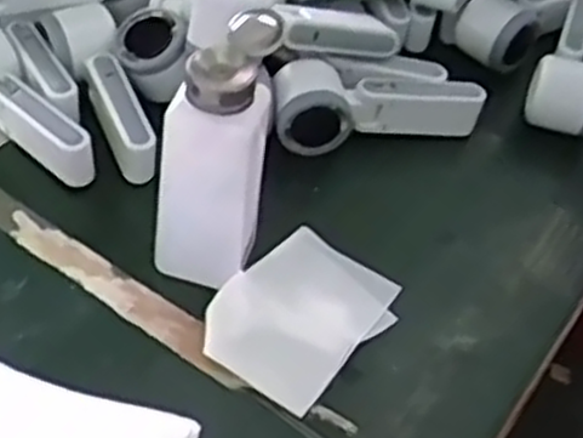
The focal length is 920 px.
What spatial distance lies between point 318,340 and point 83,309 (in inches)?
5.99

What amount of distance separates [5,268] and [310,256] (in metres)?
0.205

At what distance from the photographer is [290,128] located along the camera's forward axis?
2.287ft

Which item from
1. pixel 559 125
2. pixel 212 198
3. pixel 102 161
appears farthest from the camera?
pixel 559 125

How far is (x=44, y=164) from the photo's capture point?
0.664m

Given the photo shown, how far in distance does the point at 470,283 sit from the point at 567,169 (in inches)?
7.34

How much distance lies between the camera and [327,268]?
636mm

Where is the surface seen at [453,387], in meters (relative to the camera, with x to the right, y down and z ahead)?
(0.104, 0.108, 0.598)

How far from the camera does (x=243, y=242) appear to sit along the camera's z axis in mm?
589

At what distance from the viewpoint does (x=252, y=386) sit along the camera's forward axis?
0.567m

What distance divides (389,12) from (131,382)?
16.07 inches

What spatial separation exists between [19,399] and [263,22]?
0.245 m

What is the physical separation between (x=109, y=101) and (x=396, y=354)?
273mm

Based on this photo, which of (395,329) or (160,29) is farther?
(160,29)

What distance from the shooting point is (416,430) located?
1.853 feet

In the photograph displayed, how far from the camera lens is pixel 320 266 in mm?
635

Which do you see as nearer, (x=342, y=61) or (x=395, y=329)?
(x=395, y=329)

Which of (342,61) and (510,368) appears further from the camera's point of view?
(342,61)

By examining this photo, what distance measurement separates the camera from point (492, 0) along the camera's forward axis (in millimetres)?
789

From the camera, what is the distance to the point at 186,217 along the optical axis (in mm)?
588

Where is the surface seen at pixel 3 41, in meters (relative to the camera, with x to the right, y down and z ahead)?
(-0.220, -0.135, 0.696)

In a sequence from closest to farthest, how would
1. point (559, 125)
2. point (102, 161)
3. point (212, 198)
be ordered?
point (212, 198)
point (102, 161)
point (559, 125)

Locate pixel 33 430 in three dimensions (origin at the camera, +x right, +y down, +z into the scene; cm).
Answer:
(-13.3, 10.8, 47.5)
